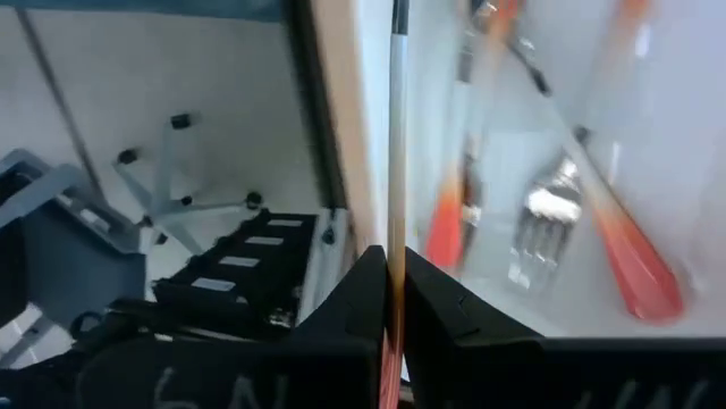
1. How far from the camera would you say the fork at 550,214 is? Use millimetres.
172 mm
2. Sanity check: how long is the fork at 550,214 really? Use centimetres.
7 cm
